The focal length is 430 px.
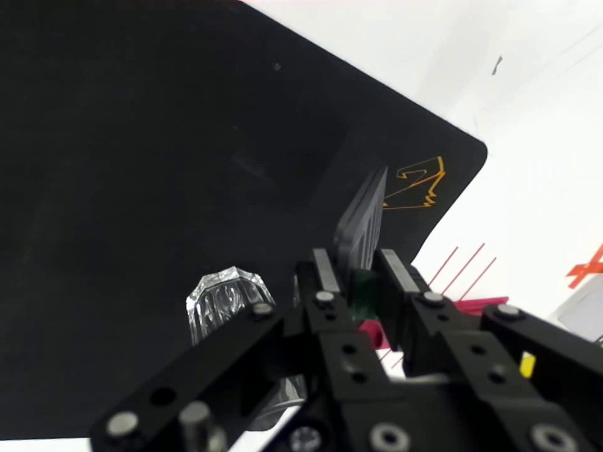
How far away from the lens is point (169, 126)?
0.233 metres

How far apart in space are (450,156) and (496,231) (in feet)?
0.408

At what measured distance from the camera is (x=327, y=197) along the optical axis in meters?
0.307

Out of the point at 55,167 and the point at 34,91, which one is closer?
the point at 34,91

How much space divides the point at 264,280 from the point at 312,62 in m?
0.165

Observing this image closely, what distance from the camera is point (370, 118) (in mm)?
283

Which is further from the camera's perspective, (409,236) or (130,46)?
(409,236)

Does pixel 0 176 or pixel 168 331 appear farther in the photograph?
pixel 168 331

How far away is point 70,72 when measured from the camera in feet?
0.653

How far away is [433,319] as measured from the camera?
0.401ft

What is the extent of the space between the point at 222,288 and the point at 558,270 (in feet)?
1.322

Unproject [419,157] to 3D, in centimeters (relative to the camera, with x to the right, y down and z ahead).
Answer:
(8.5, -5.0, 32.0)

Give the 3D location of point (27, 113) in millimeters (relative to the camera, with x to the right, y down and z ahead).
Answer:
(-134, -55, 201)

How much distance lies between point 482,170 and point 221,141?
220mm

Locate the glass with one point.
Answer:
(225, 302)

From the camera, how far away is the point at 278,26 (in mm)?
226

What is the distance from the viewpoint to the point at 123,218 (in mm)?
254

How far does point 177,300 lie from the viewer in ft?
1.017
